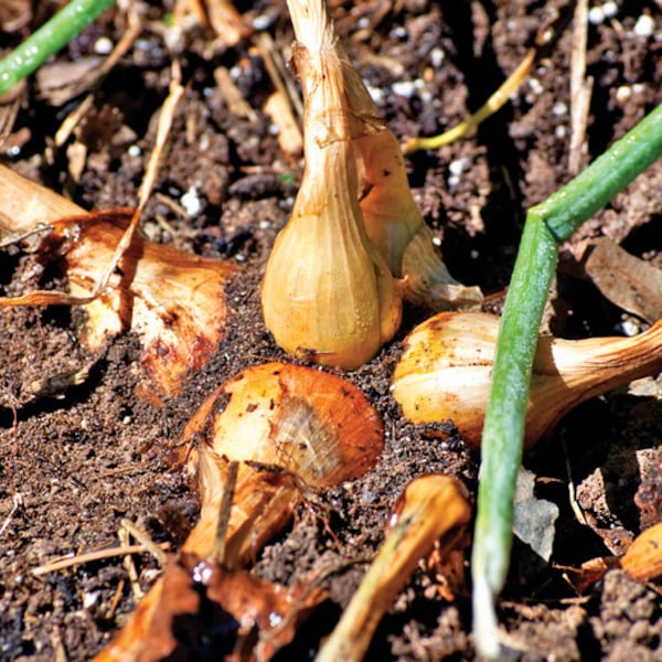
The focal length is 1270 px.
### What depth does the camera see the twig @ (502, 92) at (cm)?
48.3 cm

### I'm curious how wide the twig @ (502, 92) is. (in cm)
0.5 cm

